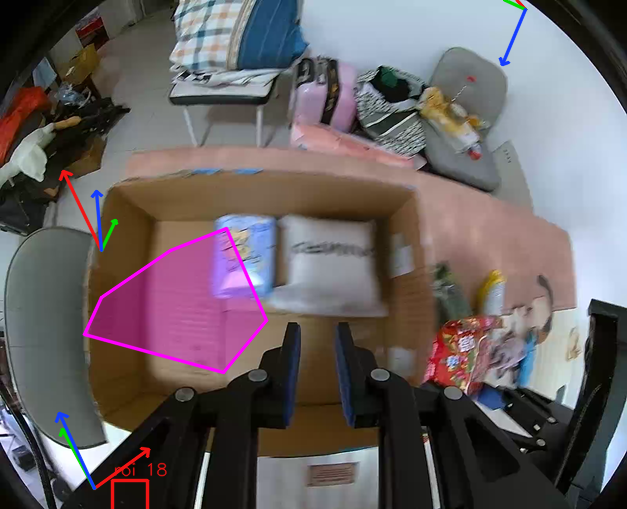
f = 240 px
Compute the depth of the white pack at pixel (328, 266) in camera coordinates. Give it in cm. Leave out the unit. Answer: 24.6
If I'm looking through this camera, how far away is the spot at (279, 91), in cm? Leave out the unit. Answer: 120.3
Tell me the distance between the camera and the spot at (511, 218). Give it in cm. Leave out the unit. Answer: 39.2
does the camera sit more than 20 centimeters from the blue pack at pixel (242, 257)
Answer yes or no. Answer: Yes.
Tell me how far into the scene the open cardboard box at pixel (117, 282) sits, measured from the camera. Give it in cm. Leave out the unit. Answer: 20.8
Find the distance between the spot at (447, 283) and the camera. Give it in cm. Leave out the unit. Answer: 30.7
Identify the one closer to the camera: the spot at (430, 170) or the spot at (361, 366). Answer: spot at (361, 366)
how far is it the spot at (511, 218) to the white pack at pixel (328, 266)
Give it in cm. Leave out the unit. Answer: 46.1
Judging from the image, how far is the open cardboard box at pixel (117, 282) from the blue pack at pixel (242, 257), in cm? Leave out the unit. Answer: 15.8
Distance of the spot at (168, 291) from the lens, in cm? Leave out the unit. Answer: 26.8
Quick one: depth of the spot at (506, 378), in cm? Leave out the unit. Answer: 32.2
